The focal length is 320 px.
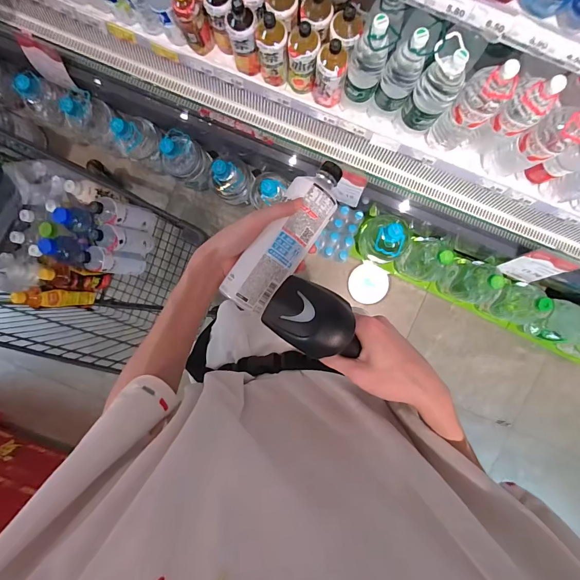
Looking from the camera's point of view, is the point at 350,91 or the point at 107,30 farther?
the point at 107,30

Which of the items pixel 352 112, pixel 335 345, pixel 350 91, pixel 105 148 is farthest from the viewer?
pixel 105 148

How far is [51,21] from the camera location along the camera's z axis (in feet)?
3.460

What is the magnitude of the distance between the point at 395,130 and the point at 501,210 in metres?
0.431

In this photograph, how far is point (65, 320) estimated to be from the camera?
2.850 ft

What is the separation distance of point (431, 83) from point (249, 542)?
91.2cm

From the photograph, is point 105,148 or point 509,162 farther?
point 105,148

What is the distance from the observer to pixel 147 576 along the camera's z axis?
176 millimetres

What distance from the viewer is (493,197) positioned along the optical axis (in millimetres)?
1024

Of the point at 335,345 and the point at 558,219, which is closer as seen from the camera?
the point at 335,345

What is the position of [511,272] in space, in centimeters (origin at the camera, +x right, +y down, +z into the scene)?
(77.8, -6.0, 113.7)

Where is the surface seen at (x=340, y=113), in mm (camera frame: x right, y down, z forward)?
(154, -536, 983)

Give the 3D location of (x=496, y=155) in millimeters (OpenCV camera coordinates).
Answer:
(595, -388, 931)

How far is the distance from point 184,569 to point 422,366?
0.251 m

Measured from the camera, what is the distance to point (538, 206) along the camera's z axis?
992mm

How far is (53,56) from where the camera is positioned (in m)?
1.021

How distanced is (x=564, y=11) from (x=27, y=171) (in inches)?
45.72

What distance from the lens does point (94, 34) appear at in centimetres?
103.8

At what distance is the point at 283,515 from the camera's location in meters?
0.239

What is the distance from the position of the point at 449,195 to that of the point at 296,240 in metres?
0.925

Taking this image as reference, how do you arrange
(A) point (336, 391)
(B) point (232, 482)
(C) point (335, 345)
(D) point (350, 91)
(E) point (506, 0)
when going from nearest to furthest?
(B) point (232, 482) → (C) point (335, 345) → (A) point (336, 391) → (E) point (506, 0) → (D) point (350, 91)

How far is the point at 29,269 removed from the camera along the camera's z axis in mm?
852

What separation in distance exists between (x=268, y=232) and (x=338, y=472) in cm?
26.1
